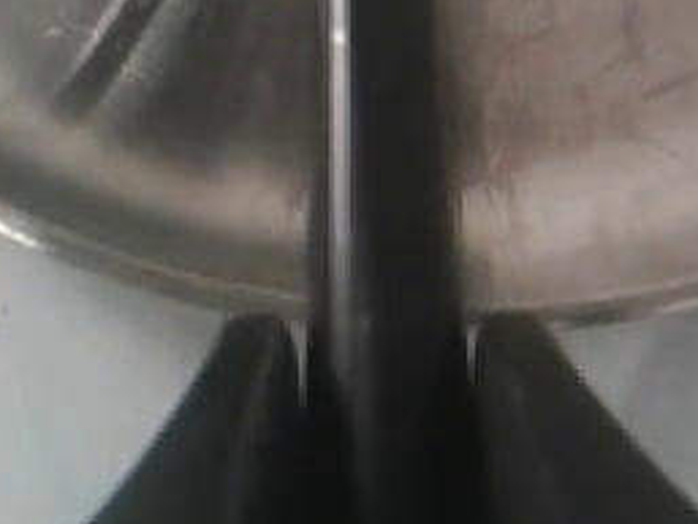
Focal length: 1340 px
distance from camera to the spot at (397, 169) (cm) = 12.4
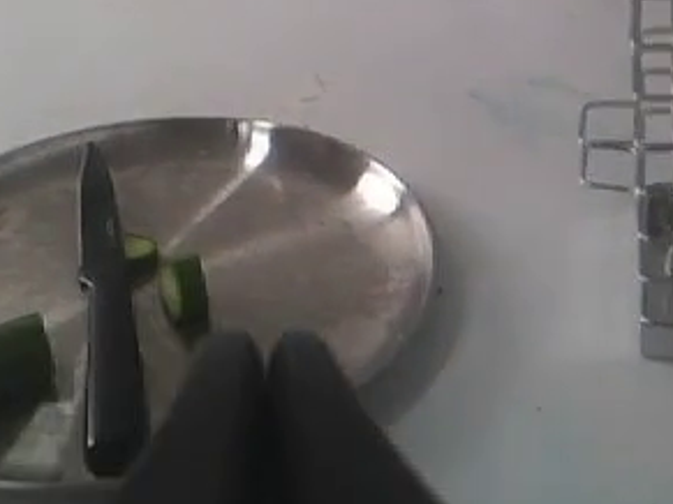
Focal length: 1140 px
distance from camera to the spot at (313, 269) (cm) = 49.9
